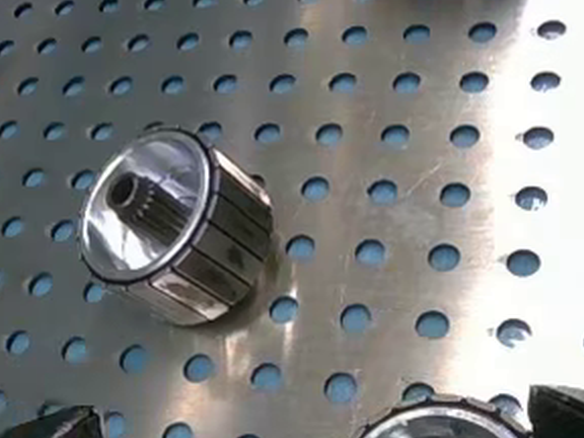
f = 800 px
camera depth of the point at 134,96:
0.223 metres
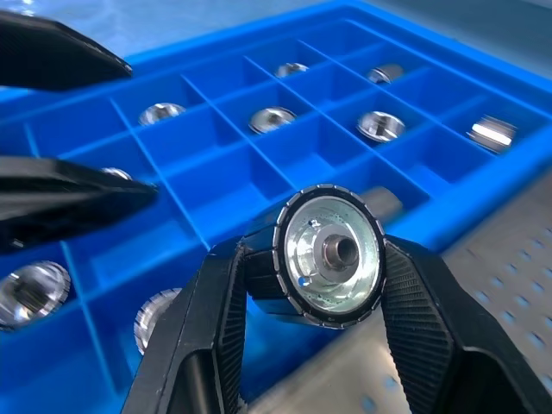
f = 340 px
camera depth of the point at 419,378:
0.068 metres
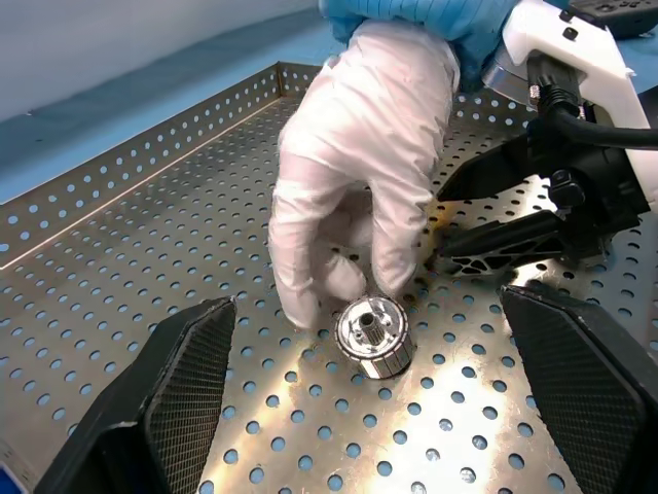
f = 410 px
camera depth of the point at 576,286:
0.239 metres
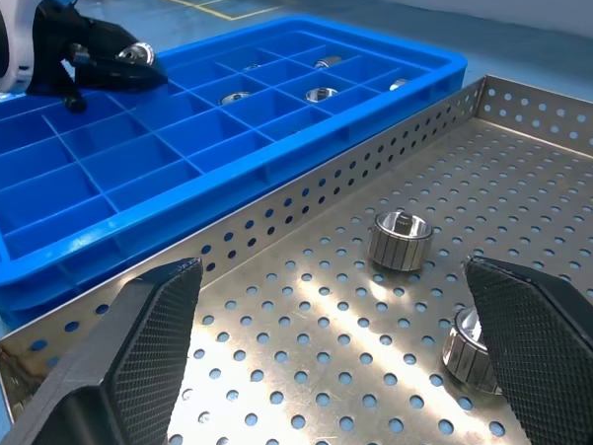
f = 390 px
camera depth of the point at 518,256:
0.259 metres
